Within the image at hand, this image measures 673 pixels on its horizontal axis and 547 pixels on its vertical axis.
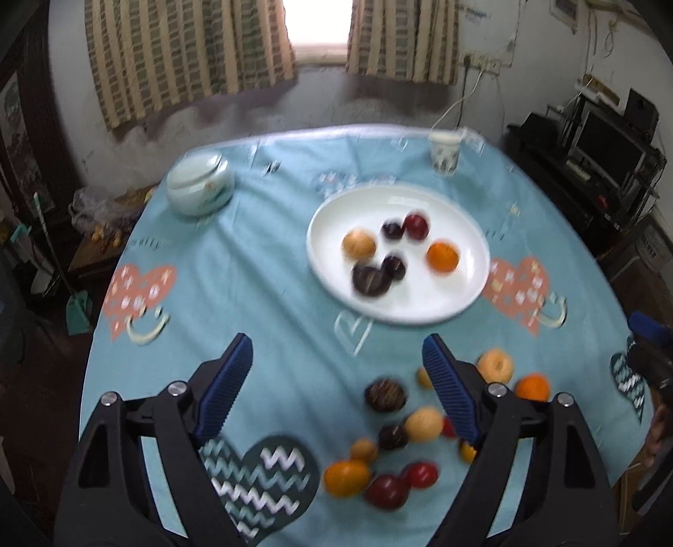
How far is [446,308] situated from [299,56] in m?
1.040

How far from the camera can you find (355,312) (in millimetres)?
306

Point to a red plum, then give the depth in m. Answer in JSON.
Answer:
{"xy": [417, 226], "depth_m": 0.353}

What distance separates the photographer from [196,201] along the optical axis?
1.272 feet

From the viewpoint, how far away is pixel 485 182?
0.482 m

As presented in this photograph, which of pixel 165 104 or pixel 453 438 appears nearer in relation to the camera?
pixel 453 438

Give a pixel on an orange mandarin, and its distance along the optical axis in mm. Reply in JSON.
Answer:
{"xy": [442, 255], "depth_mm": 319}

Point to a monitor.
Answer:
[610,140]

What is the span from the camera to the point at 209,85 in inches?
27.37

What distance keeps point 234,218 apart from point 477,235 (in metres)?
0.393

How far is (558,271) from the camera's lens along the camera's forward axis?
33.5cm

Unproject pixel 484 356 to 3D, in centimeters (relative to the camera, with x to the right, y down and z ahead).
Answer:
(16.5, 9.4, 25.0)

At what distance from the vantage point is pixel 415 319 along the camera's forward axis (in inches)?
10.58

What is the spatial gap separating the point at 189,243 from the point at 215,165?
0.142 m

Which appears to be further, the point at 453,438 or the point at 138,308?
the point at 138,308

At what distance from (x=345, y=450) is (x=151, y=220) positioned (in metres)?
0.501

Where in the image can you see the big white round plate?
(422,311)

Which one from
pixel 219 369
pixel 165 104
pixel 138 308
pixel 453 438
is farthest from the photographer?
pixel 165 104

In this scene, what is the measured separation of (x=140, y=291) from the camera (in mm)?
318

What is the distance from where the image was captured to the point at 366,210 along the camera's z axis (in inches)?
16.12

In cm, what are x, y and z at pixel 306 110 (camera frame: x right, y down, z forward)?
(-12.6, -69.0, 95.5)
